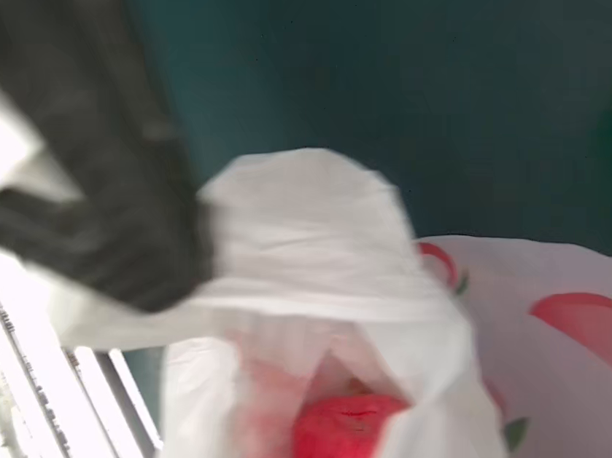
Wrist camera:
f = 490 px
Tell me how far into the scene point 465,54 sits, measured from the camera. [centimetres]
around 38.2 centimeters
How much distance separates the camera from point 565,126? [centimetres]
around 38.8 centimeters
Give me the range from the camera to point 592,196. [centimetres]
around 38.4 centimeters
From where this photo was taken, how far away is point 123,450? [centimetres]
around 30.1 centimeters
Distance, point 465,54 to point 542,113? [centimetres]
around 6.2 centimeters
Camera distance of point 542,113? [centimetres]
around 38.7 centimeters
Report the point-to-point distance between point 123,450 and point 540,105. [centimetres]
around 35.2 centimeters
distance from camera to point 429,51? [centimetres]
around 37.8 centimeters
